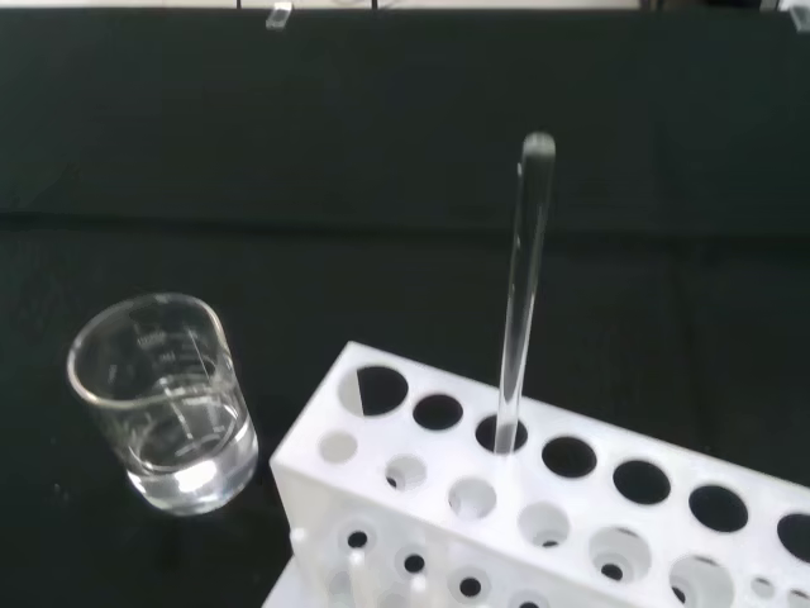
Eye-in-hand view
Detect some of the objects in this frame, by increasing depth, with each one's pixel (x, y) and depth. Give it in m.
white plastic test tube rack: [392, 497], 0.299 m
clear glass beaker: [156, 374], 0.400 m

